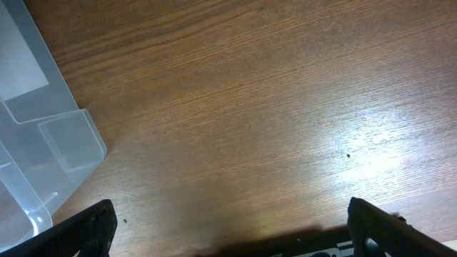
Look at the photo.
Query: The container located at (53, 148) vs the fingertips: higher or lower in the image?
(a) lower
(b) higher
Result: (b)
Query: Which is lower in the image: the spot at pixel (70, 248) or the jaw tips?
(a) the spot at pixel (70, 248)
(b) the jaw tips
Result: (a)
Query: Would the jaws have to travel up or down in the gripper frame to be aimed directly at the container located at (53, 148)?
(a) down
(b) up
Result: (a)
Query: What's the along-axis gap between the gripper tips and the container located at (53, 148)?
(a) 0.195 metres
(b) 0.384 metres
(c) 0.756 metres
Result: (a)
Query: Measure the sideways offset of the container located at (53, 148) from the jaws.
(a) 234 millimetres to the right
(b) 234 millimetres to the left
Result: (b)
